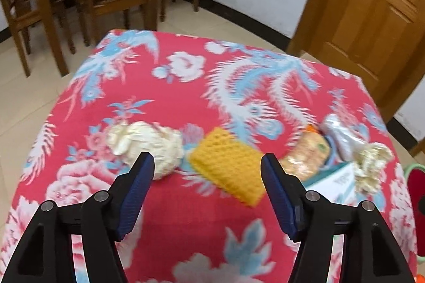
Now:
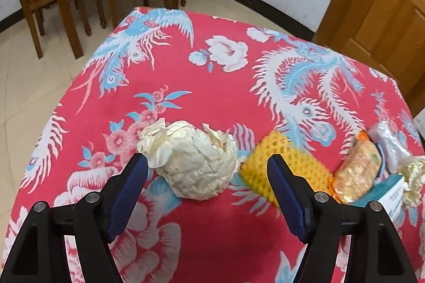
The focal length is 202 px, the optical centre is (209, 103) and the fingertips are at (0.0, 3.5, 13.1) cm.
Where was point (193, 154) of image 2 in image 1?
[144, 142]
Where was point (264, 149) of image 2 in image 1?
[207, 142]
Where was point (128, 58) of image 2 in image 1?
[104, 75]
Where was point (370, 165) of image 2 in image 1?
[315, 153]
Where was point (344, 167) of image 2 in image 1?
[286, 156]
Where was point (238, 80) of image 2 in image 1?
[192, 88]
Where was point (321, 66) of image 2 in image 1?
[274, 70]
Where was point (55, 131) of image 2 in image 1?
[47, 135]
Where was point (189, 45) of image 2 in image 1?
[153, 61]
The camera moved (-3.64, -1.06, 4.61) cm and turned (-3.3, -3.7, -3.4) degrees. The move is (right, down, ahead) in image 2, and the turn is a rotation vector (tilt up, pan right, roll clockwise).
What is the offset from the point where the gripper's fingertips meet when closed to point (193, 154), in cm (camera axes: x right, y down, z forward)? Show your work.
Same point in image 1: (144, 142)
Lens distortion: too large to triangulate
Depth ≈ 11.2 cm
Right of the camera = (x - centre x) * depth / focal length = (193 - 209) * 11.2 / 202 = -0.9 cm
Down from the camera = (y - centre y) * depth / focal length = (154 - 103) * 11.2 / 202 = 2.8 cm
From the fingertips = (right, down, depth) - fingertips = (-0.9, 2.8, 11.2) - (0.0, 3.5, 13.1) = (-0.9, -0.7, -1.9) cm
Is that point where the fingertips would close? maybe
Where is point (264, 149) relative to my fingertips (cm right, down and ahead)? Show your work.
Same point in image 1: (207, 142)
Lens distortion: small
Corrected for the turn = (207, 142) rotated by (3.3, 3.7, 3.4) degrees = (218, 130)
Shift in x = 218 - 264 = -46 px
Pixels from centre = 218 - 209 = 9 px
Depth = (focal length * move right - pixels from centre * move ahead) / shift = (202 * (-3.64) - 9 * 4.61) / (-46) = (-735.28 - 41.49) / (-46) = -776.77 / (-46) = 16.9 cm
Right of the camera ≈ 4.8 cm
Down from the camera ≈ 4.0 cm
From the fingertips = (right, down, depth) - fingertips = (4.8, 4.0, 16.9) - (0.0, 3.5, 13.1) = (4.8, 0.5, 3.8) cm
Is that point where the fingertips would close? no
